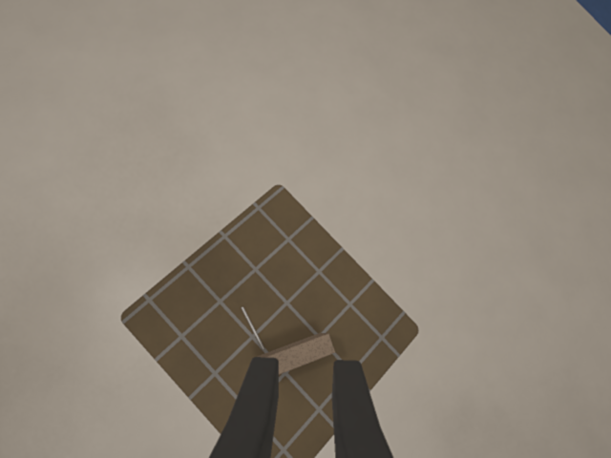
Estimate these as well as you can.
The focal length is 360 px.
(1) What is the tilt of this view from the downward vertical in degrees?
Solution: 18
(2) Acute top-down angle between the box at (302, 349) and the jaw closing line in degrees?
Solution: 21
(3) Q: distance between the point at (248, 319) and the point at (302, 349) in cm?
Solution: 7.4
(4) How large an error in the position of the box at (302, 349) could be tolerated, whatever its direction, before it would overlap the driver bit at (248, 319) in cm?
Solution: 0.5
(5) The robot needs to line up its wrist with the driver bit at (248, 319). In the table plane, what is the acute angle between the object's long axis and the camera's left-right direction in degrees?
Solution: 61
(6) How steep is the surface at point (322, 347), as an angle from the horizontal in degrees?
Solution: 0
